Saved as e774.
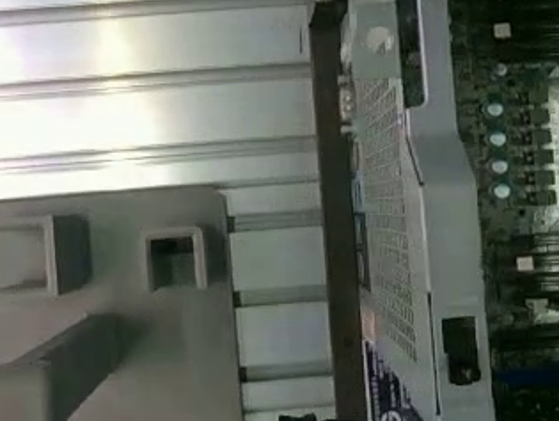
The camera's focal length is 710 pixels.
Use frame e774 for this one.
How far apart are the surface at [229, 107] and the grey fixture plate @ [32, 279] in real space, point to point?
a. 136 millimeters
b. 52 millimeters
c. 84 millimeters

a

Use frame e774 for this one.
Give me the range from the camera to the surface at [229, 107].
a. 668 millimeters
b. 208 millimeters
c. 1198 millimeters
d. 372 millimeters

d

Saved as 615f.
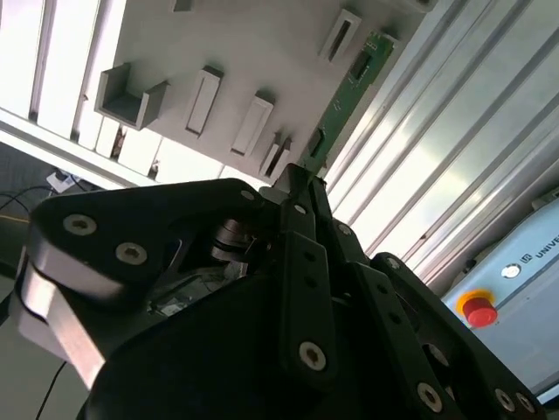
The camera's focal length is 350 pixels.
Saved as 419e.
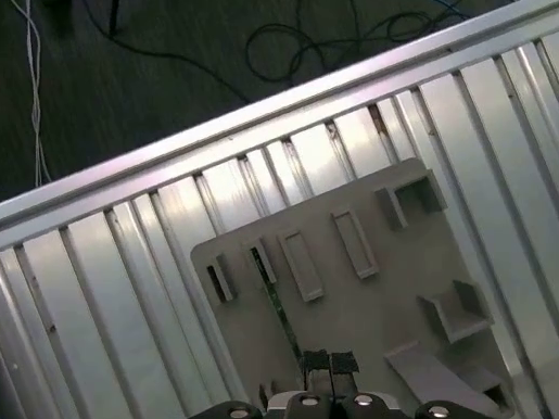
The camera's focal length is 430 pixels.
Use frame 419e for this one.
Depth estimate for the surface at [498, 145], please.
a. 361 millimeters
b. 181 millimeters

a

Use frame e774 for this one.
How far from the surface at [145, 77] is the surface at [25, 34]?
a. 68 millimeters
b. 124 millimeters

a

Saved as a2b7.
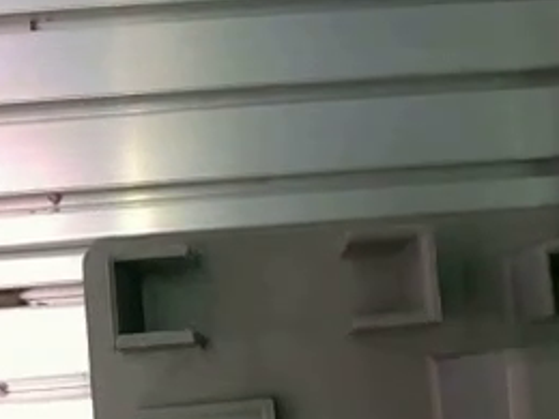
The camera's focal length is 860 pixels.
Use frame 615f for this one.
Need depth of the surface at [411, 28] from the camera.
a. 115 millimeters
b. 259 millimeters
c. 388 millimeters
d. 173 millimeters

b

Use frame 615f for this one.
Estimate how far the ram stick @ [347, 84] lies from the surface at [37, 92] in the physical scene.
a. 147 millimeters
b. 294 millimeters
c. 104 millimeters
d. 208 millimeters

b

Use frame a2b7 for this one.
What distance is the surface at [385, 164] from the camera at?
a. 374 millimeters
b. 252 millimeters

a

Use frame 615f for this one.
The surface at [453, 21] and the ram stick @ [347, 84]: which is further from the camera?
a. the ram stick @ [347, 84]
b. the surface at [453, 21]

b

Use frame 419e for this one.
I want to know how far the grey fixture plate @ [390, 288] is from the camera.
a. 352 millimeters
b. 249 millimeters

a

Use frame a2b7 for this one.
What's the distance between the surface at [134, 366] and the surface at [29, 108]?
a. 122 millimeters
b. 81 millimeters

a

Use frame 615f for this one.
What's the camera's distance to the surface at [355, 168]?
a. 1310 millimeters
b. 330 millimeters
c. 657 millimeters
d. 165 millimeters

b

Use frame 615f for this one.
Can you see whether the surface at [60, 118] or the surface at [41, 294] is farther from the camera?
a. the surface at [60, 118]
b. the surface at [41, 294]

a

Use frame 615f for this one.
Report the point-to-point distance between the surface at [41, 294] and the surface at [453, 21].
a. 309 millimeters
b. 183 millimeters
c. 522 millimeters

a

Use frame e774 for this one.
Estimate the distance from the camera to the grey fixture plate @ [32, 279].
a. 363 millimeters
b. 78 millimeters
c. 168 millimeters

a

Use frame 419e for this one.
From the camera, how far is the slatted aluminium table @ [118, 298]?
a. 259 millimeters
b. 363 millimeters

b

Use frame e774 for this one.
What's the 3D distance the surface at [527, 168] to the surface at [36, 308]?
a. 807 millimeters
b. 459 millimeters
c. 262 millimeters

c

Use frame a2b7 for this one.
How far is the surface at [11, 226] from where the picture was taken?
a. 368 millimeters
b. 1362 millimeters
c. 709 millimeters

a

